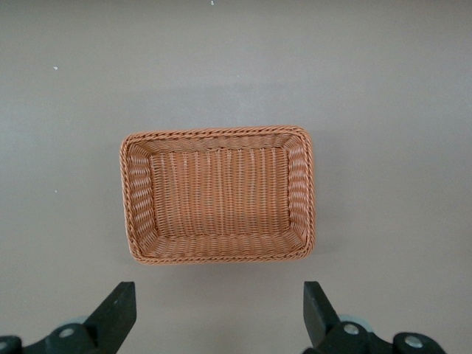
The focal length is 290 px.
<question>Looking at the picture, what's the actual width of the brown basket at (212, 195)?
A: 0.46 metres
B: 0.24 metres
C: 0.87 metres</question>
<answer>B</answer>
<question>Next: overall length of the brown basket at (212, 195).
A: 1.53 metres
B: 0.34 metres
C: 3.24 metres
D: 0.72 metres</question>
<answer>B</answer>
